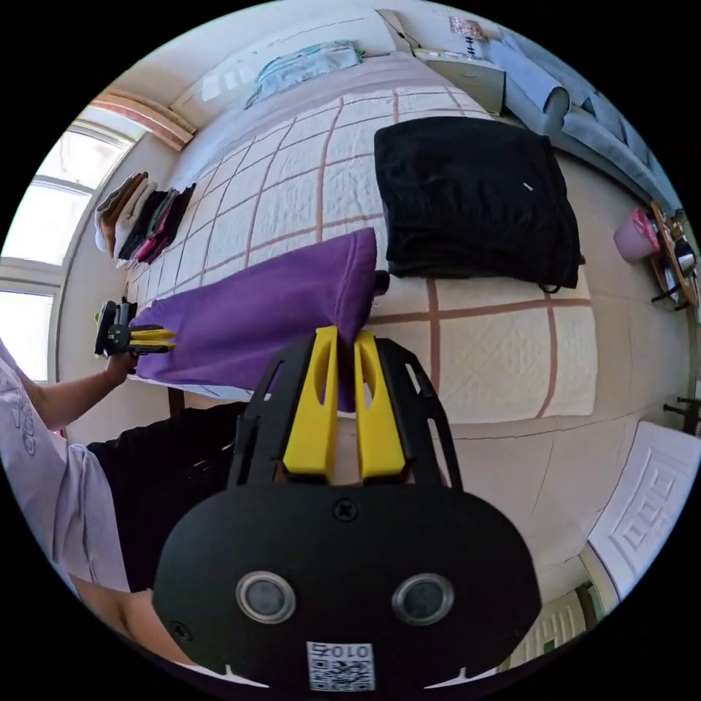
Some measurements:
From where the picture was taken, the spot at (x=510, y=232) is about 18cm away.
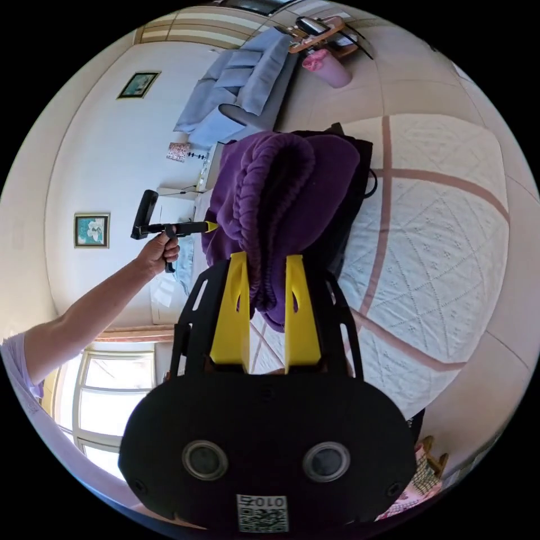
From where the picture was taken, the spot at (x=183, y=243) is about 167cm away.
